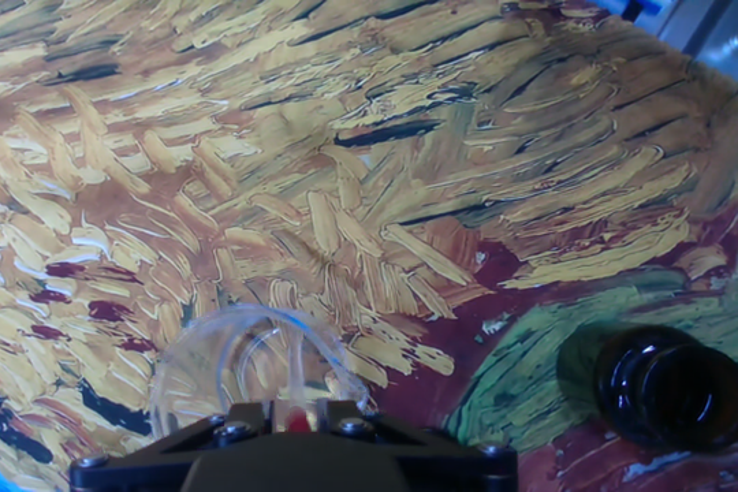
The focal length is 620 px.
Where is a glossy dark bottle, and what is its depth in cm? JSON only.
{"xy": [643, 376], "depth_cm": 25.2}
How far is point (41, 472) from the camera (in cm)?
38.0
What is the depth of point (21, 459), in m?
0.38
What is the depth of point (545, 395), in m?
0.35
